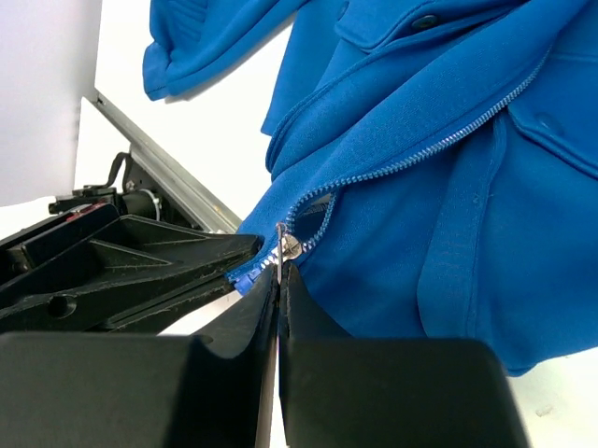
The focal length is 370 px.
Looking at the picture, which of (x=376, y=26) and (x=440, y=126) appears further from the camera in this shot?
(x=376, y=26)

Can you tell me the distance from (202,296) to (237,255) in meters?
0.024

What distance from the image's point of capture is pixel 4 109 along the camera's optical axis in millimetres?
628

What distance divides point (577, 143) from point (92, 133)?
2.447 ft

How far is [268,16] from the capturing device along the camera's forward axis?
365mm

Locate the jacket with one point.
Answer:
(448, 243)

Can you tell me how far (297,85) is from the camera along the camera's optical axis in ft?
1.156

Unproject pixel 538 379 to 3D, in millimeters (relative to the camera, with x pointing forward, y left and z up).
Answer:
(279, -185, -116)

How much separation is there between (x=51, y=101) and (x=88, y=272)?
2.203ft

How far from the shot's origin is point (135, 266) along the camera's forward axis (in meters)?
0.167

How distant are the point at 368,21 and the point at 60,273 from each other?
0.259 meters

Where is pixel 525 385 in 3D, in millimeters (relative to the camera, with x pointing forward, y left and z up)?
(286, -179, -124)

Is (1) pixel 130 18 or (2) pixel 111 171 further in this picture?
(2) pixel 111 171

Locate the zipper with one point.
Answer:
(439, 144)

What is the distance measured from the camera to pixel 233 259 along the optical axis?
0.163m

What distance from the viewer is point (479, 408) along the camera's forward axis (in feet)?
0.097

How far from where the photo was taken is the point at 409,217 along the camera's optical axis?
0.209 meters

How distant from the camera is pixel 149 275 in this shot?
0.514ft

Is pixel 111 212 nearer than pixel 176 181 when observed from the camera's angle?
Yes
